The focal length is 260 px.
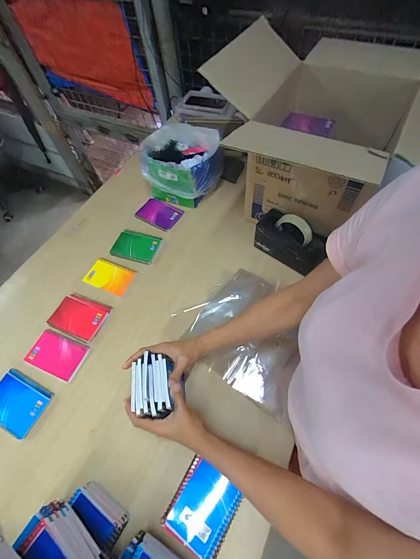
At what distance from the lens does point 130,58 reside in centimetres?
116.6

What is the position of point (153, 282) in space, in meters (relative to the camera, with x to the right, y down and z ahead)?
(-0.152, 0.008, 0.701)

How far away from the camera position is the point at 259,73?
85.3cm

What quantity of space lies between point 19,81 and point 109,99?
2.308ft

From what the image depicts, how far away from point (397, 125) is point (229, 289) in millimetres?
674

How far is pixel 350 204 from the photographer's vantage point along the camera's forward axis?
0.583 metres

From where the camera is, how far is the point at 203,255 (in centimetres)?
75.2

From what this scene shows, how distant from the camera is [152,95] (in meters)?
1.296

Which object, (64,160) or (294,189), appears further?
(64,160)

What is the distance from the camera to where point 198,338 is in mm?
508

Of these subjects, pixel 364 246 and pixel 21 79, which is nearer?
pixel 364 246

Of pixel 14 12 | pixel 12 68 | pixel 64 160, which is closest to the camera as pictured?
pixel 14 12

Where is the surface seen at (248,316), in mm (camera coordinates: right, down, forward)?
(72, 69, 489)

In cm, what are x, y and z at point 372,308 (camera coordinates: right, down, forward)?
(14.5, 2.6, 23.1)

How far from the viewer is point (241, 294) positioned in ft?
2.163

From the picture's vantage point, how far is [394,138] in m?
0.753

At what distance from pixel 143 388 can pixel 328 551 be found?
0.310m

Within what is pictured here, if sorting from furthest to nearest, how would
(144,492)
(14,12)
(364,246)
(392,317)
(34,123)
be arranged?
(34,123) → (14,12) → (144,492) → (364,246) → (392,317)

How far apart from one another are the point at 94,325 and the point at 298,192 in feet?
1.960

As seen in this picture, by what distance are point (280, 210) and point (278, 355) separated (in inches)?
14.80

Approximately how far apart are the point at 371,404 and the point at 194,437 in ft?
0.959

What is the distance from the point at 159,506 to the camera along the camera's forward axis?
1.466ft
